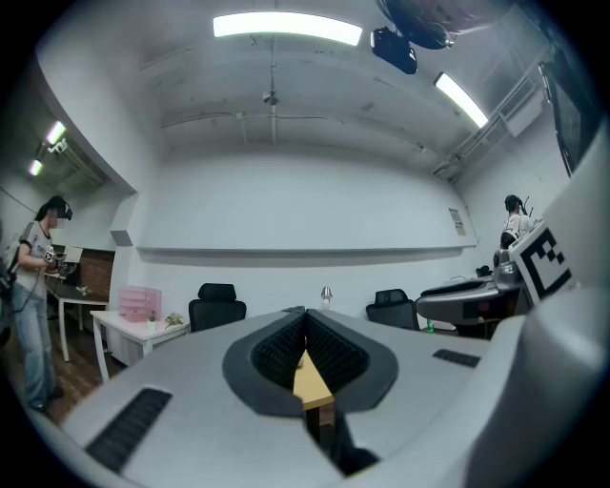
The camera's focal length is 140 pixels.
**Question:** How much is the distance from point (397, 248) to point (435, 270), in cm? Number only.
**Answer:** 89.4

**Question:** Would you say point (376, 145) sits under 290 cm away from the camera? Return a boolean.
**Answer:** True

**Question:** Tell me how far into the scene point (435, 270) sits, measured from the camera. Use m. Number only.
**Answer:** 1.669

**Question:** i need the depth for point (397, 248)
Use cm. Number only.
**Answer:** 153.0

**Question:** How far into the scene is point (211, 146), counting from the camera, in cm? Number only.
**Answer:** 160.6

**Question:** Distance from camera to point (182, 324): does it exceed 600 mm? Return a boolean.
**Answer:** True

